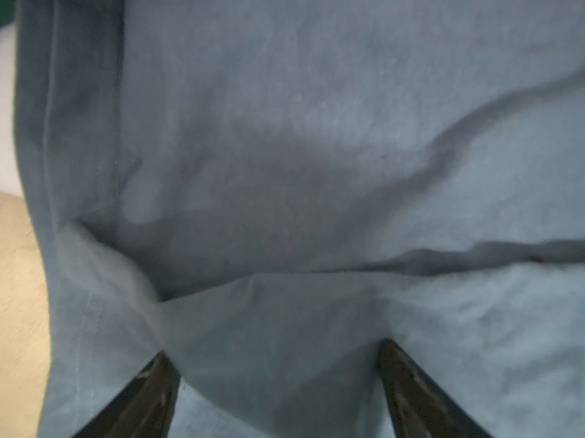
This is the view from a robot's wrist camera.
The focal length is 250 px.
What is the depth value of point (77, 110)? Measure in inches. Close to 3.3 in.
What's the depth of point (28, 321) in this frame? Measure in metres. Estimated at 0.108 m.
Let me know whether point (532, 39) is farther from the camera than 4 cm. Yep
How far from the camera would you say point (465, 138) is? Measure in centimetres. It's 8.6 cm away.
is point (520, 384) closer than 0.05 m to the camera Nope
